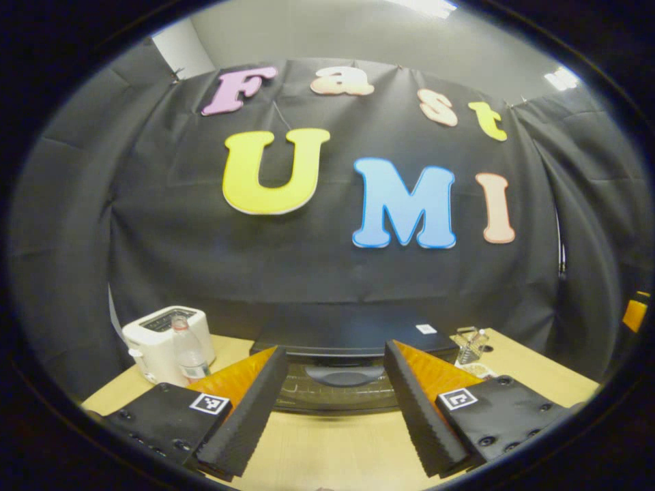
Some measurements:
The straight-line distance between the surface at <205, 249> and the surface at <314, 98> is 76.0 cm.
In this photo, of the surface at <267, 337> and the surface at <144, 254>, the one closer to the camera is the surface at <267, 337>.
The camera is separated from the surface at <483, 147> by 69.6 cm.
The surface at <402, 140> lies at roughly 66.9 cm from the camera.
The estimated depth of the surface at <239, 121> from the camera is 65.5 cm.
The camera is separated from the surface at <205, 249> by 60.2 cm.
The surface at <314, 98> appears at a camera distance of 68.4 cm.
